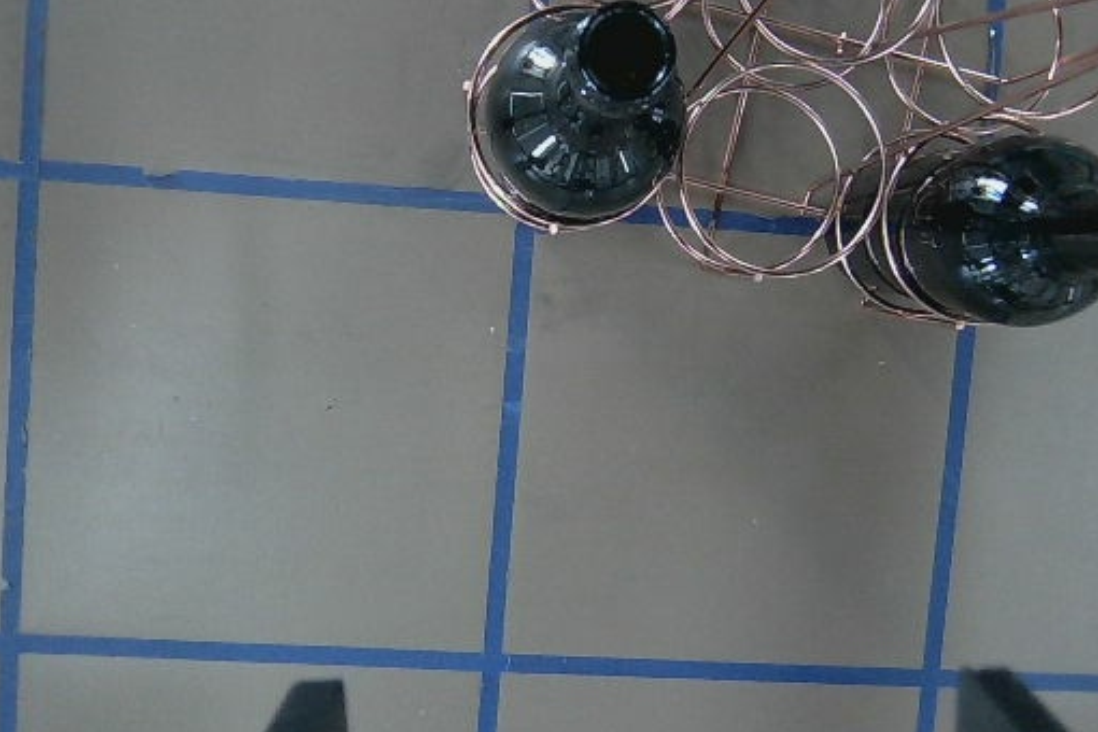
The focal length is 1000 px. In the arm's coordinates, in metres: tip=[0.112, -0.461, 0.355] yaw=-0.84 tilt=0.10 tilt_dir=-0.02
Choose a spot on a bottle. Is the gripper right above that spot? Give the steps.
Bottle: at (1012, 231)
Going straight down, the gripper lands at: (549, 427)
Error right in the picture ≈ 0.156 m
Error up in the picture ≈ 0.086 m
Picture right, in the arm's axes = (cos(yaw), sin(yaw)) = (cos(-0.84), sin(-0.84)) = (0.667, -0.745)
Picture up, in the arm's axes = (-sin(yaw), cos(yaw)) = (0.745, 0.667)
Move = error right * picture right + error up * picture up = 0.156 * (0.667, -0.745) + 0.086 * (0.745, 0.667) = (0.168, -0.059) m
New position = tip + move = (0.112, -0.461) + (0.168, -0.059) = (0.280, -0.520) m
Length of the move = sqrt(0.168^2 + (-0.059)^2) = 0.178 m
Lined up (within 0.02 m)? 0.178 >= 0.02, so no
